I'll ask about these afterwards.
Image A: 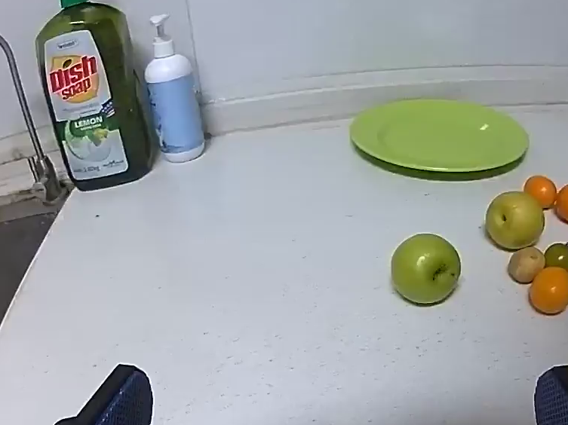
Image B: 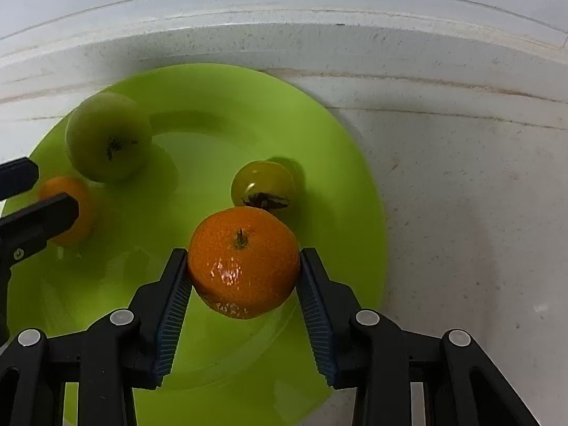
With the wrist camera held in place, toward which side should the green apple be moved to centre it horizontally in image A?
Left.
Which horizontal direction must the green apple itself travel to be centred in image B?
Right.
